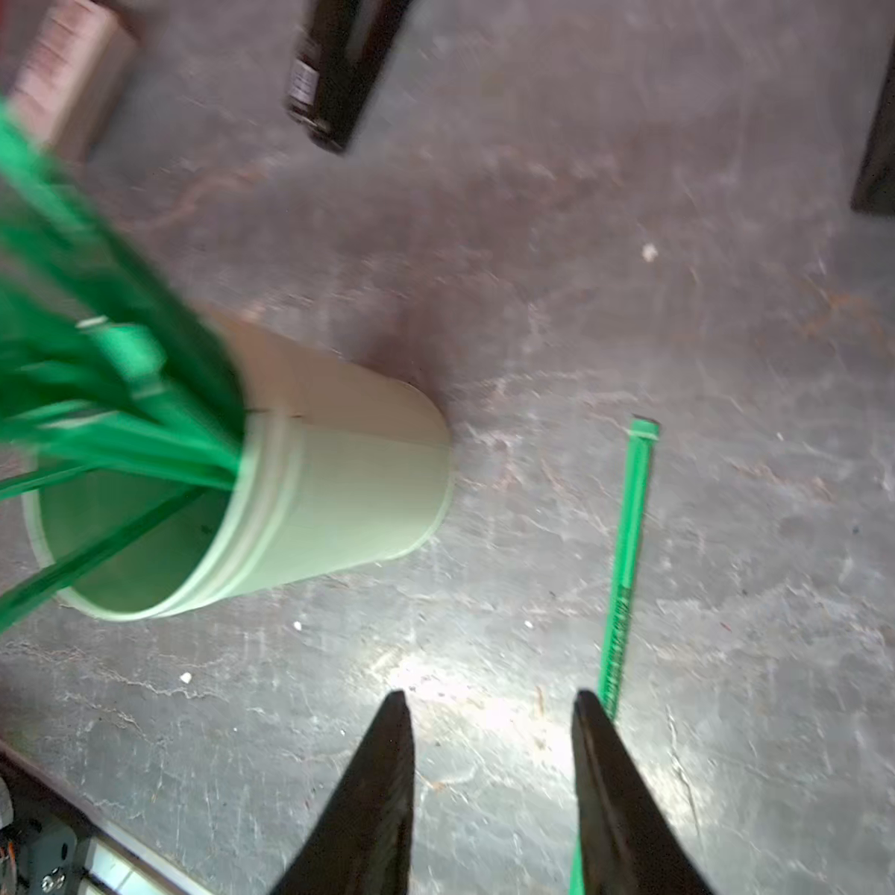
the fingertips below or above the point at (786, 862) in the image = above
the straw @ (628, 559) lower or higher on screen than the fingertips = higher
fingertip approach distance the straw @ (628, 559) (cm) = 15
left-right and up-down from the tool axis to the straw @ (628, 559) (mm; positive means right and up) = [67, -80]
